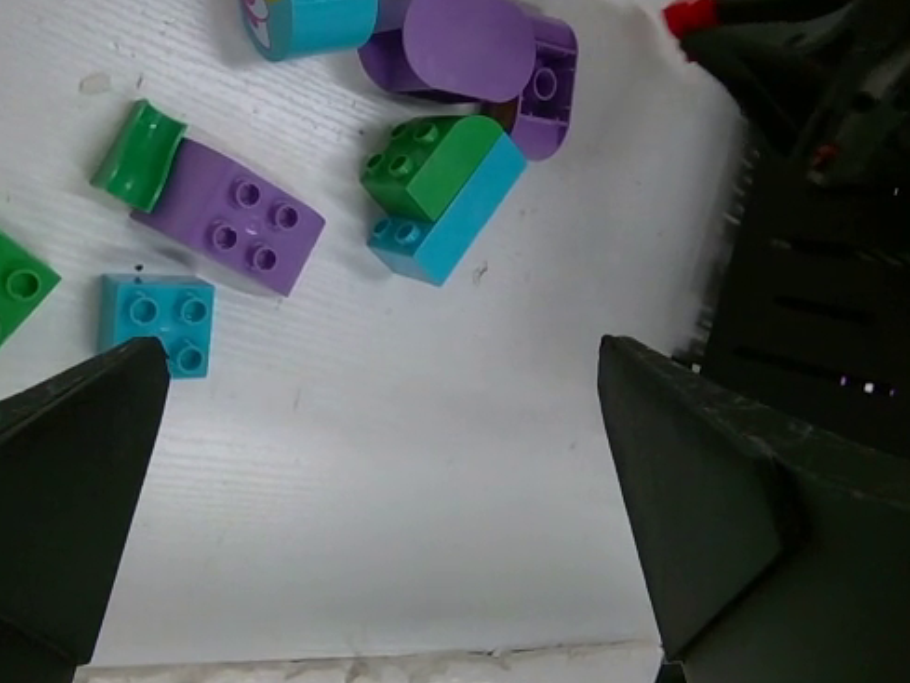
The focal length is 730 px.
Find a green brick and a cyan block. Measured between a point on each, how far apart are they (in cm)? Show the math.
Green brick: at (430, 155), depth ~ 26.4 cm
Cyan block: at (170, 309), depth ~ 23.1 cm
Gap across the image ~ 10.0 cm
Depth gap = 26.4 - 23.1 = 3.3 cm
Distance = sqrt(gap across the image**2 + depth gap**2) = sqrt(10.0**2 + 3.3**2) = 10.5 cm
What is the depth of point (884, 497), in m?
0.065
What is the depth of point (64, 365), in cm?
23.3
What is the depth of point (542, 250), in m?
0.349
